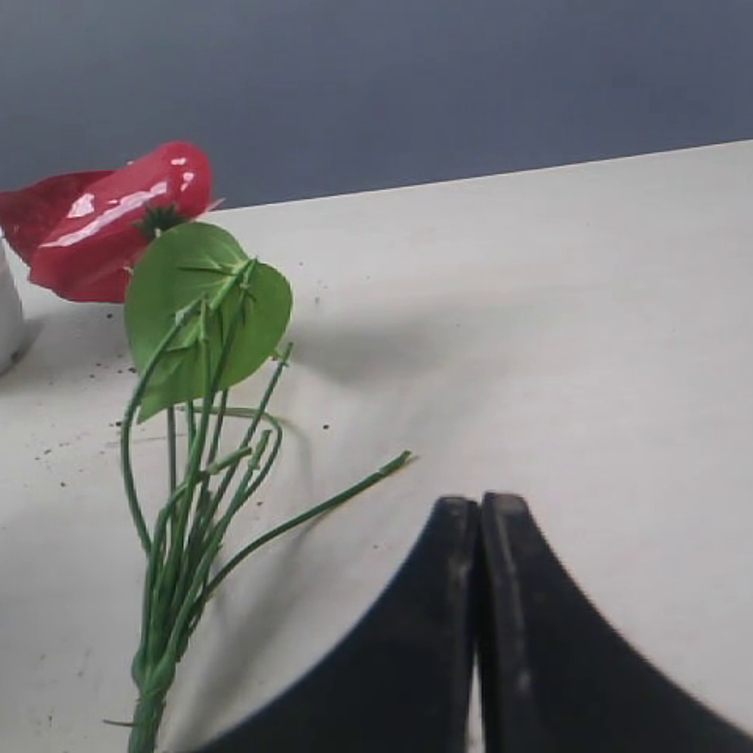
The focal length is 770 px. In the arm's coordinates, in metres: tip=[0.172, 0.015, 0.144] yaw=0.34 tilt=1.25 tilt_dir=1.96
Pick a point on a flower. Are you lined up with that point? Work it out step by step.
Flower: at (118, 220)
Where the gripper would land if it went straight down: below the picture
Offset right in the picture ≈ -0.212 m
Offset up in the picture ≈ 0.304 m
Picture right, in the arm's axes = (cos(yaw), sin(yaw)) = (cos(0.34), sin(0.34)) = (0.943, 0.333)
Picture up, in the arm's axes = (-sin(yaw), cos(yaw)) = (-0.333, 0.943)
Move = offset right × picture right + offset up × picture up = -0.212 × (0.943, 0.333) + 0.304 × (-0.333, 0.943) = (-0.301, 0.216) m
New position = tip + move = (0.172, 0.015) + (-0.301, 0.216) = (-0.129, 0.231) m
Length of the move = √((-0.301)² + 0.216²) = 0.370 m
Lined up (within 0.02 m)? 0.370 ≥ 0.02, so no
